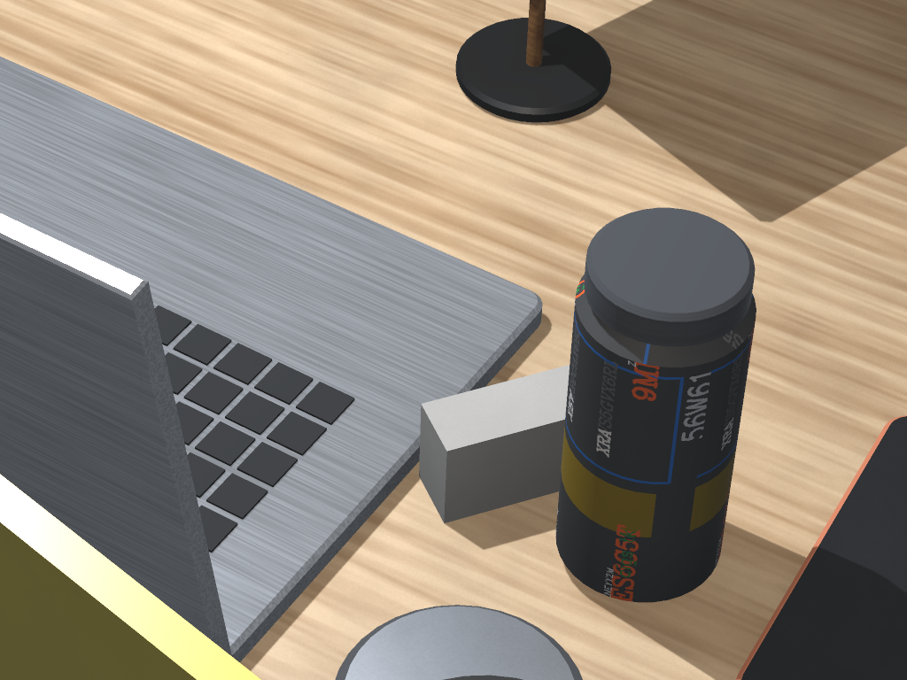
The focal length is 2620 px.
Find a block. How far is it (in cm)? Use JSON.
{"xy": [494, 444], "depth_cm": 94.2}
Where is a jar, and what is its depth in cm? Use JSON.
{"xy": [654, 403], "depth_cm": 86.0}
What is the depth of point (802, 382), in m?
1.020
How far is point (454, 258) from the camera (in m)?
1.048
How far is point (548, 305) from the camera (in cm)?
104.7
